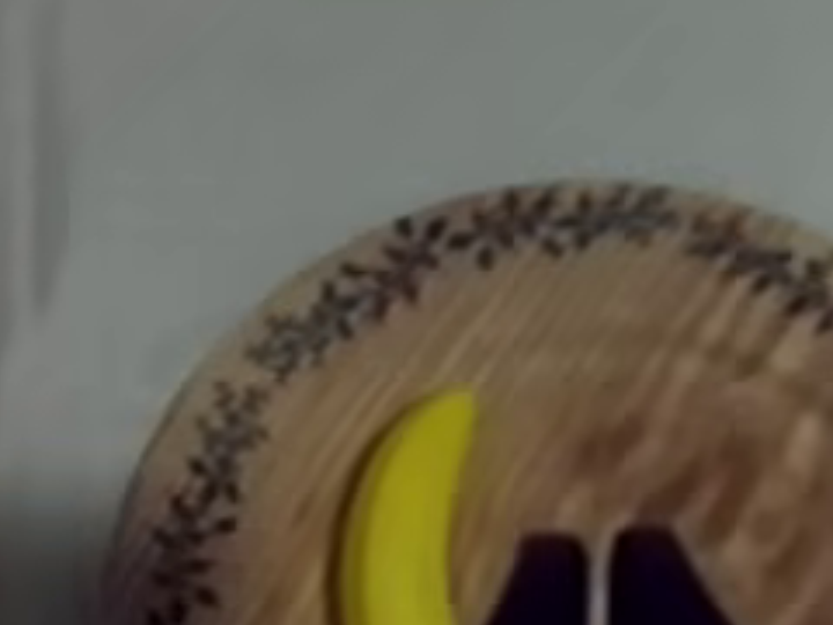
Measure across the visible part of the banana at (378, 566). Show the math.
Real size ≈ 3.5 cm
Opposite edges: (338, 564), (446, 570)
Apparent size = √((446 - 338)² + (570 - 564)²) = 108 px
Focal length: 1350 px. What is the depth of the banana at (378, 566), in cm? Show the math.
Depth = focal length × real size / apparent size = 1350 × 3.5 / 108 = 43.8 cm
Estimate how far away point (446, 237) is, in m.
0.47
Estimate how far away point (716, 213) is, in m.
0.48
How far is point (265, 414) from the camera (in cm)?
44.5
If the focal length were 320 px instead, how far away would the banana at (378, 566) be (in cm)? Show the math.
Depth = focal length × real size / apparent size = 320 × 3.5 / 108 = 10.4 cm
